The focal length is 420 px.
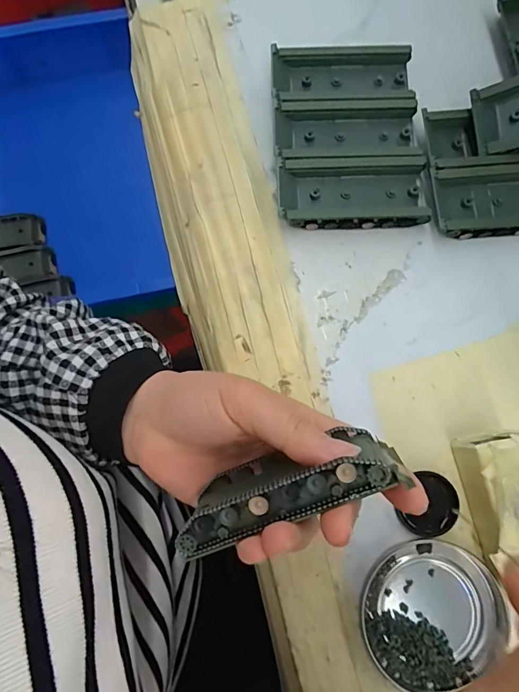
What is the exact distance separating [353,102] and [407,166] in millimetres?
61

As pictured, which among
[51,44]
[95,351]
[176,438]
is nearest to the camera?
[176,438]

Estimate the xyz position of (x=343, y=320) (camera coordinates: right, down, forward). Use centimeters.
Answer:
(5.5, -1.7, 27.7)

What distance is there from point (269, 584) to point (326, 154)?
27.6 cm

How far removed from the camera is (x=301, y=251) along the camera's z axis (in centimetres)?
28.6

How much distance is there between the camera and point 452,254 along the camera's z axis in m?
0.285

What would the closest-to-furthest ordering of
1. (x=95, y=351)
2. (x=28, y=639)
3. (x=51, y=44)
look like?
1. (x=28, y=639)
2. (x=95, y=351)
3. (x=51, y=44)

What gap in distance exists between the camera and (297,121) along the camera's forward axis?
0.957 ft

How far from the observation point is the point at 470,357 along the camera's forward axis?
0.885 ft

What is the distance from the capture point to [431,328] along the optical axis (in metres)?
0.275

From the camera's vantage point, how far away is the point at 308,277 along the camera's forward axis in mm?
283

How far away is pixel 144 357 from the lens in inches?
10.05

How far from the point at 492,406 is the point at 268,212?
190mm

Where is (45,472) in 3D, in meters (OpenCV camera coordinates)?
(-0.095, 0.056, 0.188)

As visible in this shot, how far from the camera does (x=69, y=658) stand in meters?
0.169

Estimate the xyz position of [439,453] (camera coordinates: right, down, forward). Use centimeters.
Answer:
(11.0, 6.5, 25.8)

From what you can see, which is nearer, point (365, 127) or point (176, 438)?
point (176, 438)

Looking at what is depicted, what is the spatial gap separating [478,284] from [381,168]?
3.99 inches

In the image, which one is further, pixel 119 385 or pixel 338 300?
pixel 338 300

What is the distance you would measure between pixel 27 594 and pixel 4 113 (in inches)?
25.63

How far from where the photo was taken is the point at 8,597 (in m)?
0.162

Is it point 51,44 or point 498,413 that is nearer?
point 498,413

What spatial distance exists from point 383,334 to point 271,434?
0.128 metres
